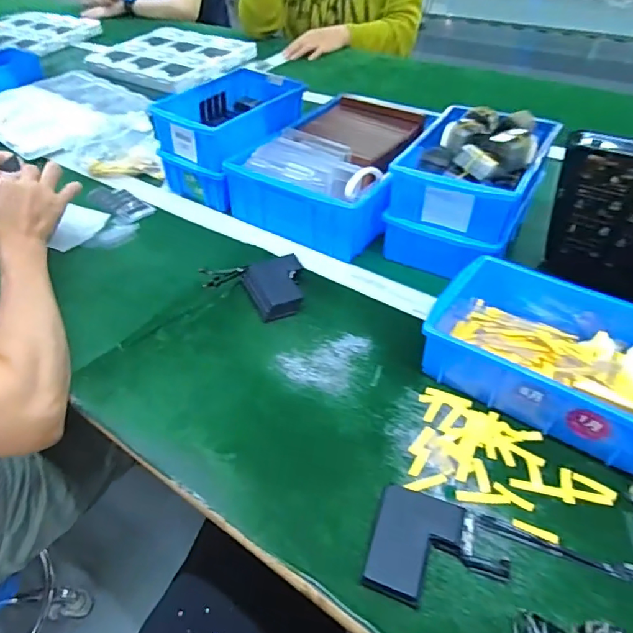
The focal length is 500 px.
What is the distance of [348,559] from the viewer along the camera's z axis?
1.157 feet

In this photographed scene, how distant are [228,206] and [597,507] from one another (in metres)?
0.536

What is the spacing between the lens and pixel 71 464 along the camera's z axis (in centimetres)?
63.3

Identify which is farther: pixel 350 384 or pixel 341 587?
pixel 350 384

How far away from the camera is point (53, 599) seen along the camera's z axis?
2.974 ft

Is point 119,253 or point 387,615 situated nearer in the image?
point 387,615

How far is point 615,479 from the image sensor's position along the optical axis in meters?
0.415

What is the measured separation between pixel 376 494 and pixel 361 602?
80 mm

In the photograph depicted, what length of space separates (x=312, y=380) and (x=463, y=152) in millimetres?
297

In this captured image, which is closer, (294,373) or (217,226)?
(294,373)

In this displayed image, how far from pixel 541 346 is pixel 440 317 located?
100 millimetres

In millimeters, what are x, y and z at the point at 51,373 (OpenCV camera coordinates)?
(-243, 53, 424)

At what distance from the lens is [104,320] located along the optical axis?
528 mm

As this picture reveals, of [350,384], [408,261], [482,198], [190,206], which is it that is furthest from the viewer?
[190,206]

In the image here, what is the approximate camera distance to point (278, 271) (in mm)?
566

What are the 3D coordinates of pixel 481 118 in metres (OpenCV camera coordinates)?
(0.191, -0.234, 0.631)

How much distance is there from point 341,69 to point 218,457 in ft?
3.373

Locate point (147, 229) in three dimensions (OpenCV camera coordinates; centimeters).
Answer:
(-24.2, -12.2, 68.1)

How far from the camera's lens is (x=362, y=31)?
1.319 meters

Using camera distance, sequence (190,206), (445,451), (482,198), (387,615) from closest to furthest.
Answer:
(387,615) < (445,451) < (482,198) < (190,206)

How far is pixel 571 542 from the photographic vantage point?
0.379m

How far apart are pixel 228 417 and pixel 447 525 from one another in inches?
7.78

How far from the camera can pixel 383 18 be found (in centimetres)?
135.1
